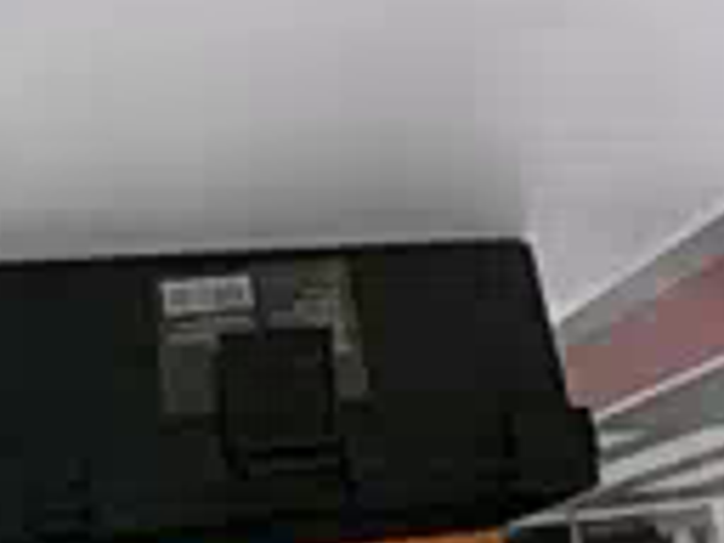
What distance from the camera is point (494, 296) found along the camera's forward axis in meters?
0.700

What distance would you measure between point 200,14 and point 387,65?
0.091 metres

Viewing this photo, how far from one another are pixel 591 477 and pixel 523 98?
0.751 feet

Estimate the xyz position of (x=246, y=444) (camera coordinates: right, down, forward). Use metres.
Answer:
(-0.059, 0.087, 0.620)

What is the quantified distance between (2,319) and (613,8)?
34.2 cm

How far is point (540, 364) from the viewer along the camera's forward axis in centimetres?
68.9

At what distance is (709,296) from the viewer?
13.052ft

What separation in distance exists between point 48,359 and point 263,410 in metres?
0.113

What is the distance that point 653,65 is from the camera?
53.4 cm

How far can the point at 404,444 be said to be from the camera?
0.648 meters

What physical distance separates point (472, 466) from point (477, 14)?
0.272m

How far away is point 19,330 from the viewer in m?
0.624

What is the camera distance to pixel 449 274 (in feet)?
2.292

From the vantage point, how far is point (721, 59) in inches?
21.08

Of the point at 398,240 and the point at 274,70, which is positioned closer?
the point at 274,70

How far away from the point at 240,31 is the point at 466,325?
28.0 centimetres

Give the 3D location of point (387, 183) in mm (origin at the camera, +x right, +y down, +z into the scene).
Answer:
(12, -44, 616)

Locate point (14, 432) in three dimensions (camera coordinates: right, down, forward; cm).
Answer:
(-17.2, 7.9, 60.0)

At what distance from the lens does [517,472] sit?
2.158 feet
